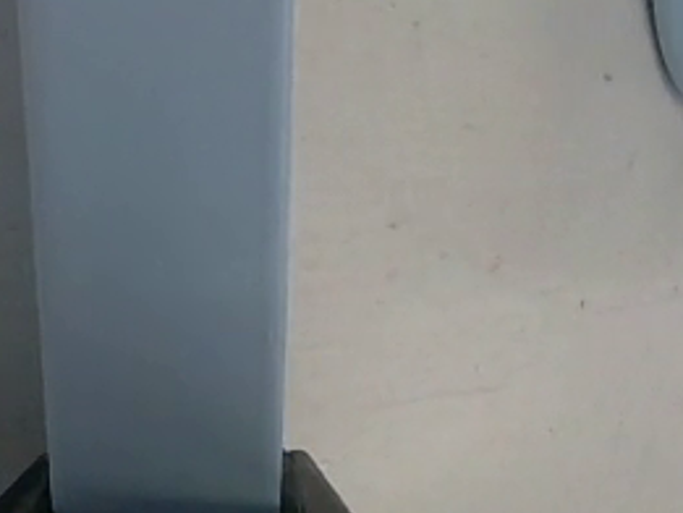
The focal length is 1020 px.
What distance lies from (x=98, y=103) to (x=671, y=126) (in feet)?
0.509

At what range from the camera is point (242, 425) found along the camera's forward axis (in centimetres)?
11.1

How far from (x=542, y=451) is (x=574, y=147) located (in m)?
0.070

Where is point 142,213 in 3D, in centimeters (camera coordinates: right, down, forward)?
(-2.0, -0.4, 10.2)

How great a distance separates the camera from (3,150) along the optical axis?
0.433 feet

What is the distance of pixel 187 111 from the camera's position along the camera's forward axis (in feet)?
0.326

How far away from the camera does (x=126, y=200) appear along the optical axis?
0.102 m

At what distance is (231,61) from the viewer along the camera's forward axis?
9.8 centimetres

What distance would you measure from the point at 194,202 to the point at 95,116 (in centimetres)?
1.3

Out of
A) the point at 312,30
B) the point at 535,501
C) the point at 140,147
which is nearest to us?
the point at 140,147

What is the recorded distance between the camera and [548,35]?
19.1cm

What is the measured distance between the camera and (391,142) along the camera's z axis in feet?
0.572

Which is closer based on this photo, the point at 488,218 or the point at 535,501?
the point at 488,218

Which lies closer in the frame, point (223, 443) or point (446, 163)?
point (223, 443)

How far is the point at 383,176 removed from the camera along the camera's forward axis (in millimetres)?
176

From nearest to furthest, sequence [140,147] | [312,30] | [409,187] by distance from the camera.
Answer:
[140,147], [312,30], [409,187]

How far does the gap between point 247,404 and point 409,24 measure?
0.082 meters

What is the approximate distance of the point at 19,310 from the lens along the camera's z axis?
0.459 feet

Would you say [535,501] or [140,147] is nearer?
[140,147]

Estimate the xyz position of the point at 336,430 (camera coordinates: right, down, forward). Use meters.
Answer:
(-0.001, 0.032, 0.187)

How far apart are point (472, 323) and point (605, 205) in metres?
0.040

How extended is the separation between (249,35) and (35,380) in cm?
7.1

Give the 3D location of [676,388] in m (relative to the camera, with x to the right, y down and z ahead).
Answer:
(0.082, 0.033, 0.259)
